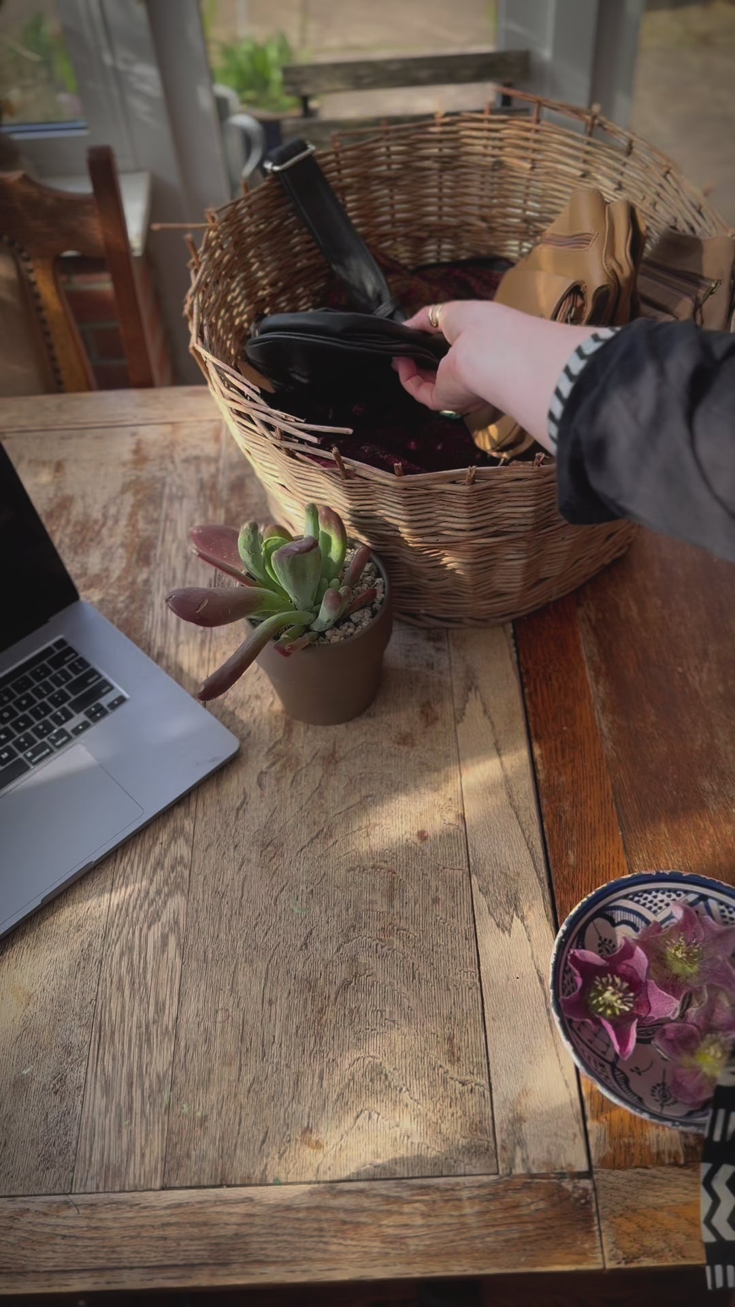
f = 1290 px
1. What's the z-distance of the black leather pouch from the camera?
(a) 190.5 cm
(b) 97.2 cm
(b) 97.2 cm
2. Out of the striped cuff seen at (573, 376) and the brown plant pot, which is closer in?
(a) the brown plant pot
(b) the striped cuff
(b) the striped cuff
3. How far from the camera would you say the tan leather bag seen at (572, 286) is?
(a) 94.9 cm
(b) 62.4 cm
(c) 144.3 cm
(a) 94.9 cm
